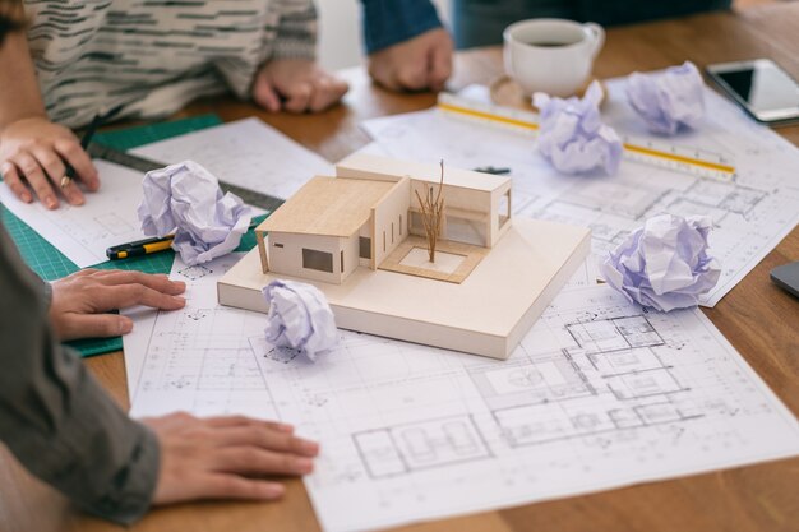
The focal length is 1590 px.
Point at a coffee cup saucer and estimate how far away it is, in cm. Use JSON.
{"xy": [518, 97], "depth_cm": 176.8}
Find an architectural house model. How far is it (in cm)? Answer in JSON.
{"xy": [395, 258], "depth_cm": 140.3}
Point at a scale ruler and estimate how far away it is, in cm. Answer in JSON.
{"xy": [632, 144], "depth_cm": 164.2}
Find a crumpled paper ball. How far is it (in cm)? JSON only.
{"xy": [664, 263], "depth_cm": 136.8}
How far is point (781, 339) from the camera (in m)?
1.348
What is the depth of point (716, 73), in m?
1.809
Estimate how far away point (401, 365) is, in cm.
131.2
